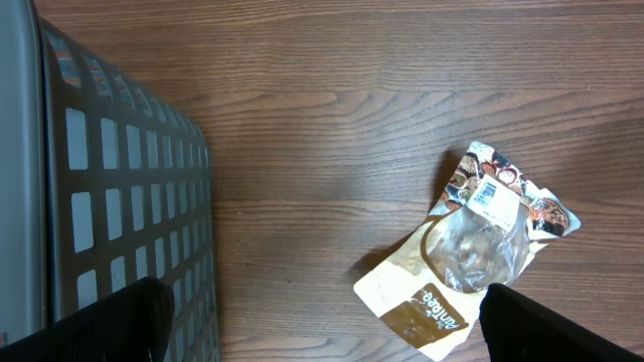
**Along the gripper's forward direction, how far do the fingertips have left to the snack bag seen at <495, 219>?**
Estimated 8.0 in.

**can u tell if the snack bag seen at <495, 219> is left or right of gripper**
Right, no doubt.

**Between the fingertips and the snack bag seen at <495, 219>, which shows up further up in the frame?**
In the frame, the snack bag seen at <495, 219> appears further up.

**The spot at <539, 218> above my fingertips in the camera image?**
Yes.

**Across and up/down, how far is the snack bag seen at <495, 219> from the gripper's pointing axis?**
The gripper should go 6.8 in to the right and 4.1 in down.

